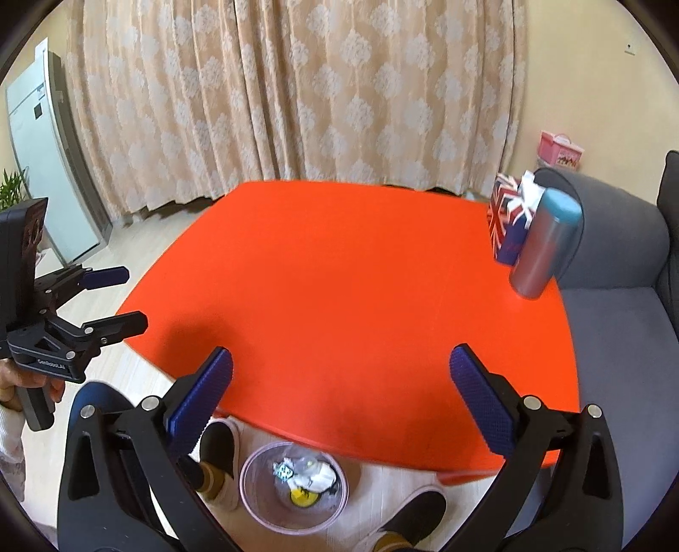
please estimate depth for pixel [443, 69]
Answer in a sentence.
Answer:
Looking through the camera, pixel [443, 69] is about 83.1cm away.
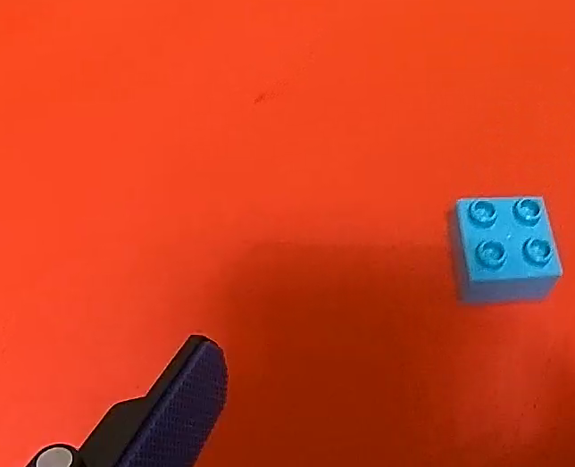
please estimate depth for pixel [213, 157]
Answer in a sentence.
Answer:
Looking through the camera, pixel [213, 157] is about 22.0cm away.
